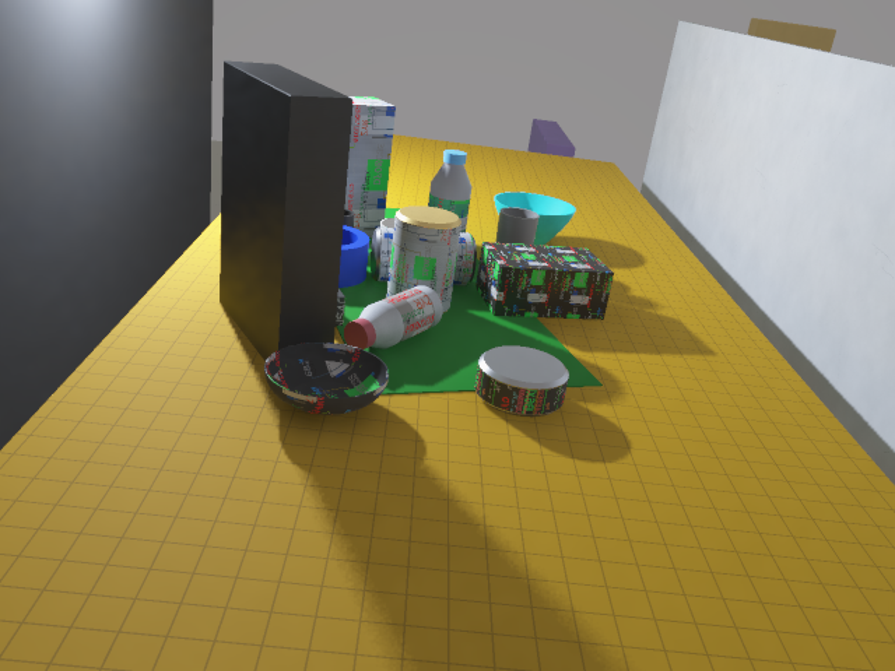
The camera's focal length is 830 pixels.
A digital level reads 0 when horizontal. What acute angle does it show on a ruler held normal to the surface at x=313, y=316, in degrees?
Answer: about 0°
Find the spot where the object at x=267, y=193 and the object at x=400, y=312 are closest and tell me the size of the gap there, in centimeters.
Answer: about 2.3 cm
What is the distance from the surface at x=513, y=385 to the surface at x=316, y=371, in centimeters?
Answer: about 18.0 cm
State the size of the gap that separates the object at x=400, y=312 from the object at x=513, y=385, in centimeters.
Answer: about 9.1 cm
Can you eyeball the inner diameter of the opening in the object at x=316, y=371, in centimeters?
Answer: about 10.4 cm
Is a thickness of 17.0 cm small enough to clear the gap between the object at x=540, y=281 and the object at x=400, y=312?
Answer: nope
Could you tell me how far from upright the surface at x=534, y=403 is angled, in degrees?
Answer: about 0°
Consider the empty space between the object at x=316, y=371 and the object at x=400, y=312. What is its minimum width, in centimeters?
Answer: about 3.7 cm
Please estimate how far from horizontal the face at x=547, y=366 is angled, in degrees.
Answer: about 0°
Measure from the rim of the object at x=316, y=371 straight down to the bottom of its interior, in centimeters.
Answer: about 2.8 cm
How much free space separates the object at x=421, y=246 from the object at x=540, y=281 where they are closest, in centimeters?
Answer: about 4.9 cm
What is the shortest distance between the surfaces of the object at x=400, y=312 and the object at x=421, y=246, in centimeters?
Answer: about 1.1 cm
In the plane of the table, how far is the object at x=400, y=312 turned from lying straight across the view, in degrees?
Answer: about 57°
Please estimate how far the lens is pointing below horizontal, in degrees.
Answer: about 24°
